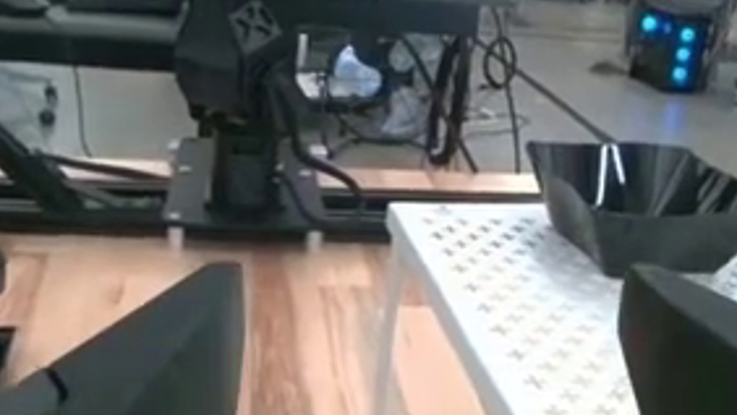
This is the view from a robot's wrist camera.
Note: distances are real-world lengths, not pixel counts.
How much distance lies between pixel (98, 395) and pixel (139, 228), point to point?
62 cm
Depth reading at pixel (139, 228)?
67 cm
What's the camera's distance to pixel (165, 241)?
67 cm
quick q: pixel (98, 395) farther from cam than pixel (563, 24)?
no
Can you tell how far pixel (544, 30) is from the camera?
532 cm
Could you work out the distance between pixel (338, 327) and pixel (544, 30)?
503 cm
